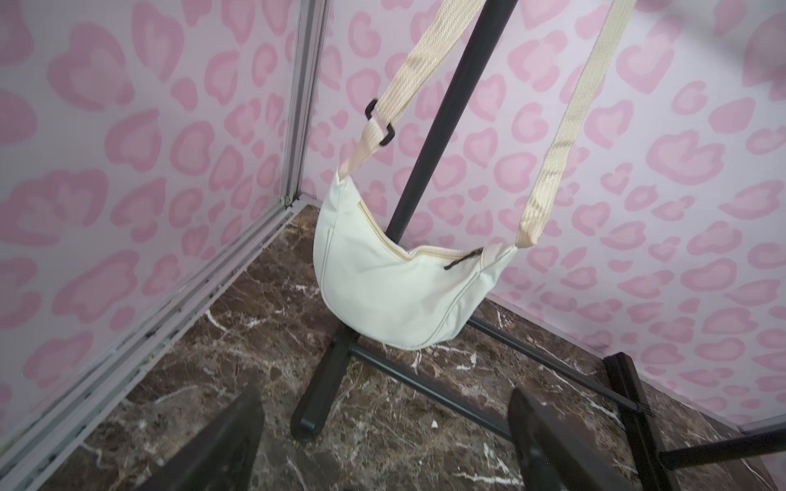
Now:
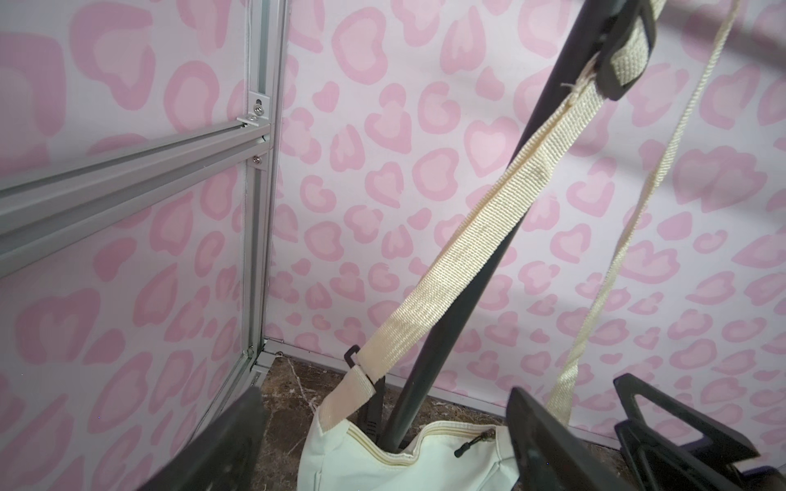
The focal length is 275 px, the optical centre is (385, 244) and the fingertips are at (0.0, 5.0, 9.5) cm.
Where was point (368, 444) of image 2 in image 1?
[373, 223]
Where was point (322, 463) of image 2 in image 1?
[335, 220]
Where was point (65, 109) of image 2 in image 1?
out of view
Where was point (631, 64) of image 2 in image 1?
out of view
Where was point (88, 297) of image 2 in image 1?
[176, 29]
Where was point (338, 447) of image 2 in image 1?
[349, 213]
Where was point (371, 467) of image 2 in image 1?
[373, 241]
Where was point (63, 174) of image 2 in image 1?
out of view
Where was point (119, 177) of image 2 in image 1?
out of view
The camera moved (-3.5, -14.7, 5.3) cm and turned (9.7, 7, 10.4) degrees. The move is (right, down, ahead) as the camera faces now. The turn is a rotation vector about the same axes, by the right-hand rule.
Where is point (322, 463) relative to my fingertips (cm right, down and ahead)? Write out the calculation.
Match in image 1: (335, 220)
Lens distortion: small, but non-square pixels can throw off triangulation
Depth ≈ 25.2 cm
Right of the camera ≈ -5.7 cm
Down from the camera ≈ 18.8 cm
Offset = (right, down, depth) − fingertips = (-5.7, 18.8, 25.2) − (0.0, 5.0, 9.5) = (-5.7, 13.8, 15.7) cm
Between the fingers? no
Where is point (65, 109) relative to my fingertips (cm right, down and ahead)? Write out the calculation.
Match in image 1: out of view, so can't triangulate
Depth ≈ 18.0 cm
Right of the camera ≈ -21.0 cm
Down from the camera ≈ -8.4 cm
Offset = (right, down, depth) − fingertips = (-21.0, -8.4, 18.0) − (0.0, 5.0, 9.5) = (-21.0, -13.4, 8.5) cm
Between the fingers? no
